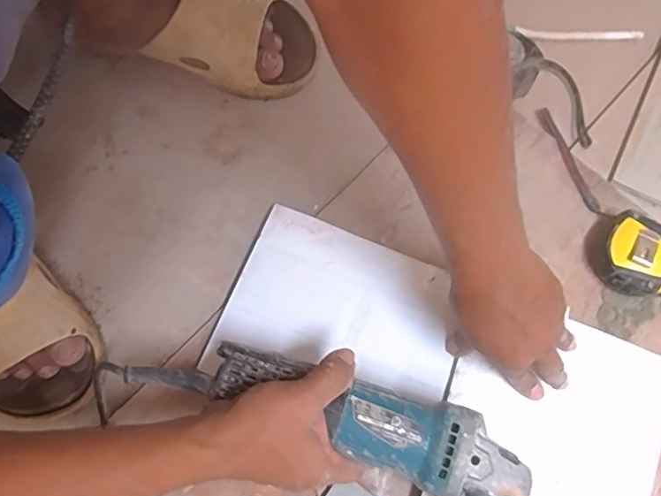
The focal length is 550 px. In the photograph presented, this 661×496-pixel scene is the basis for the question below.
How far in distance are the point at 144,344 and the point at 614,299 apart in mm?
437

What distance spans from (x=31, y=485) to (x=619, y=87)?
2.022 feet

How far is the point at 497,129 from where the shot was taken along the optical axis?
278 mm

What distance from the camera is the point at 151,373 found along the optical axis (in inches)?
16.15

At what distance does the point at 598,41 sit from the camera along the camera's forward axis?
0.584 meters

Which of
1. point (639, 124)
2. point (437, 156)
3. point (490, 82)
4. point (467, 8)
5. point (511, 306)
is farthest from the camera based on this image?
point (639, 124)

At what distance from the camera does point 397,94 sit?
256mm

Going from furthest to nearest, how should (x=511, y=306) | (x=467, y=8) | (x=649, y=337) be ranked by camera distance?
(x=649, y=337) → (x=511, y=306) → (x=467, y=8)

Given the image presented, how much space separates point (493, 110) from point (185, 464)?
266mm

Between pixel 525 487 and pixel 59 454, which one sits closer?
pixel 59 454

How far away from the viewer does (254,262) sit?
0.500 meters

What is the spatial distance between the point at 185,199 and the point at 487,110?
1.152 ft

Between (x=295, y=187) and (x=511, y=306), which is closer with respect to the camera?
(x=511, y=306)

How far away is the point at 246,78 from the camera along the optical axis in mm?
534

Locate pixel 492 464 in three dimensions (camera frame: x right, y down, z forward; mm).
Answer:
(113, 151, 372)

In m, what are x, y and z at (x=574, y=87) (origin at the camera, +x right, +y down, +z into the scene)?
(0.252, -0.165, 0.567)

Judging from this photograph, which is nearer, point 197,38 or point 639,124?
point 197,38

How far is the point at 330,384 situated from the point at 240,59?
0.320 meters

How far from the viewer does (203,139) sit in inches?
21.85

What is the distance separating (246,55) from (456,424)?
0.377 m

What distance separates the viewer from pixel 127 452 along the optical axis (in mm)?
319

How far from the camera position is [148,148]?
54.8cm

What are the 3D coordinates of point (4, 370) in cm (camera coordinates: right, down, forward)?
(-26.6, 10.0, 44.9)
